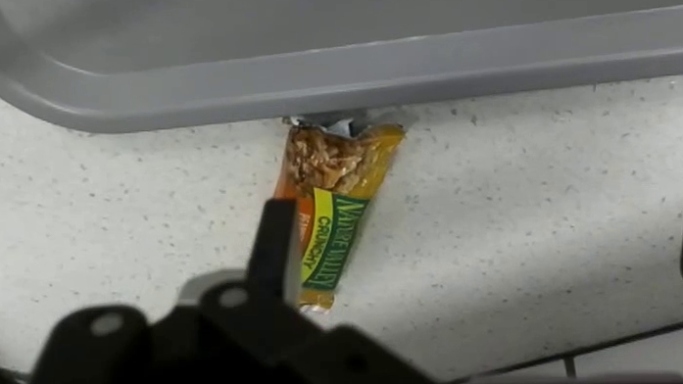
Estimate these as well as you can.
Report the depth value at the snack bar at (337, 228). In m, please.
0.318
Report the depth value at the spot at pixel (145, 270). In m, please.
0.391
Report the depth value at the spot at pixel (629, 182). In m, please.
0.319
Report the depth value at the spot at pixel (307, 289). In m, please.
0.349
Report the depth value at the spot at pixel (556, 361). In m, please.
0.408
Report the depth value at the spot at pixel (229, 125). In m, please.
0.318
